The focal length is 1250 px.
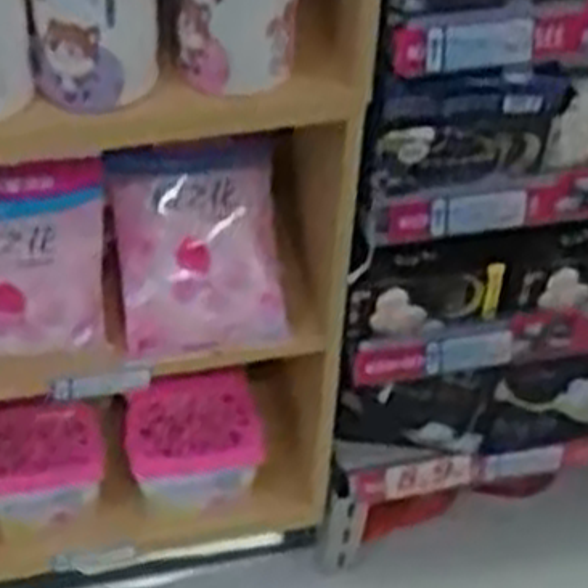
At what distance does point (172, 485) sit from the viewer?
1.504 meters

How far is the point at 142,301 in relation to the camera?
127.1 cm

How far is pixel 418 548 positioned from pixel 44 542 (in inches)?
21.79

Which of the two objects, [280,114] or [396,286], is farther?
[396,286]

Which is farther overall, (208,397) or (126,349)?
(208,397)

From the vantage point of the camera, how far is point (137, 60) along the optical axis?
3.330 feet

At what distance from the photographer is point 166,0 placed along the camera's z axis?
40.67 inches

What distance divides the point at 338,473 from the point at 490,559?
0.942ft

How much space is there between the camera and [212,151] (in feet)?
4.083

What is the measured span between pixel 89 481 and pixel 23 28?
2.029 feet

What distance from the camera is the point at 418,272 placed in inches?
52.59

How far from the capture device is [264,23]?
3.300ft

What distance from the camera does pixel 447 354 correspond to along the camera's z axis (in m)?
1.422

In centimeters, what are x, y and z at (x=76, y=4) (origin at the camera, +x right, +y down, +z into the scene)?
(-17.0, -22.6, 95.0)

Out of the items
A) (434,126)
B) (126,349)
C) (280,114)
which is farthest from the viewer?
(126,349)

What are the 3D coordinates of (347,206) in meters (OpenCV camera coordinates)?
(0.052, -0.085, 1.204)

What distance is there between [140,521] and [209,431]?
0.531 feet

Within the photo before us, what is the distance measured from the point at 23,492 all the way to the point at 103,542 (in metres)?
0.157

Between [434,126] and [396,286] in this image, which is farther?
[396,286]

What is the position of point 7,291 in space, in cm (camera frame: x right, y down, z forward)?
(-28.0, -0.2, 121.1)

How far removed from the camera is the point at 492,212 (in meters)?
1.247

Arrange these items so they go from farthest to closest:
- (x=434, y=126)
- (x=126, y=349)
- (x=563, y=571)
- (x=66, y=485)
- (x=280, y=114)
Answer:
(x=563, y=571)
(x=66, y=485)
(x=126, y=349)
(x=434, y=126)
(x=280, y=114)

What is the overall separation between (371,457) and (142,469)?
0.274 meters
